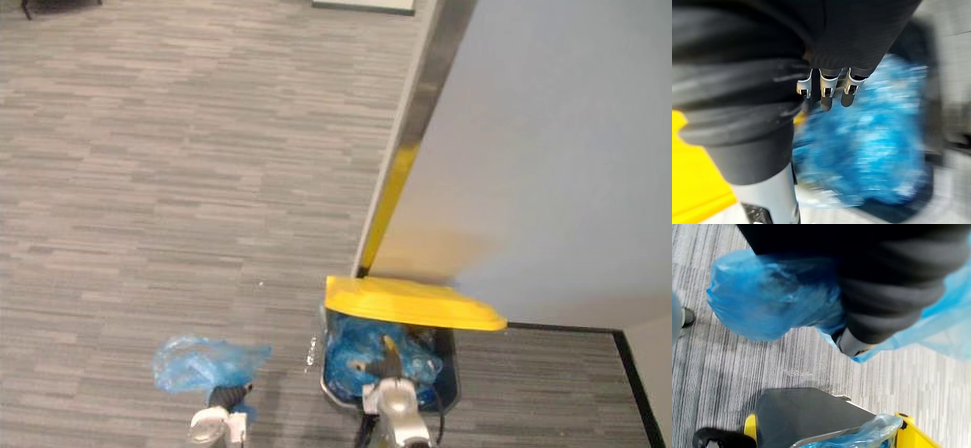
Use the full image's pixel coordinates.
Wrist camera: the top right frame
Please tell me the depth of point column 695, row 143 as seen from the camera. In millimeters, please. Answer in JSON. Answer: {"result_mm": 47}
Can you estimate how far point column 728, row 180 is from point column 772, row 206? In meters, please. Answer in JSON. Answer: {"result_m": 0.023}
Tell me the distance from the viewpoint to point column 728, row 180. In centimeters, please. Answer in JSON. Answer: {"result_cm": 5.6}
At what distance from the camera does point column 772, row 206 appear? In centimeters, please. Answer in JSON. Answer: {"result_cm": 6.5}
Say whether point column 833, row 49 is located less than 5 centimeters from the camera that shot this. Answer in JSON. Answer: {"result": false}
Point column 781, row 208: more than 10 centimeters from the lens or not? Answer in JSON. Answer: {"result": false}
